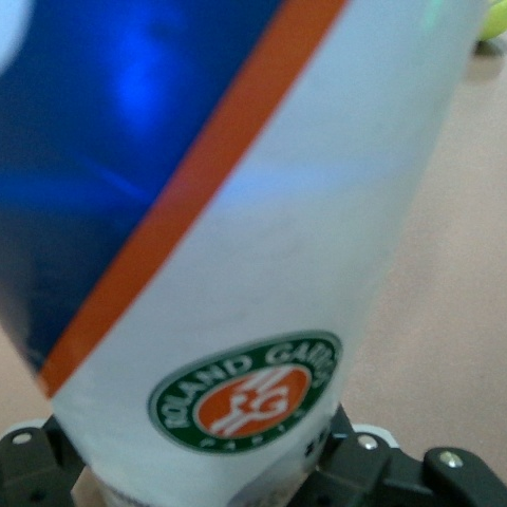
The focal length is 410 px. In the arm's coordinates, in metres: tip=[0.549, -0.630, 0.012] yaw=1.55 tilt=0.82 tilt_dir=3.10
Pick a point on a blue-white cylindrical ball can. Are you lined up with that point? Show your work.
Blue-white cylindrical ball can: pixel (241, 243)
Where the gripper would land if it went straight down: (208, 422)
Error right in the image ≈ 0.010 m
Error up in the image ≈ -0.028 m, after correcting for the viewing angle (in raw pixels, the point is above the landing spot)
Image right, in the arm's axes = (cos(yaw), sin(yaw)) = (cos(1.55), sin(1.55)) = (0.021, 1.000)
Image up, in the arm's axes = (-sin(yaw), cos(yaw)) = (-1.000, 0.021)
Move = error right × image right + error up × image up = 0.010 × (0.021, 1.000) + (-0.028) × (-1.000, 0.021) = (0.028, 0.009) m
Goal = tip + move = (0.549, -0.630) + (0.028, 0.009) = (0.577, -0.621) m
Distance to move = √(0.028² + 0.009²) = 0.029 m
Lined up (within 0.02 m)? 0.029 ≥ 0.02, so no
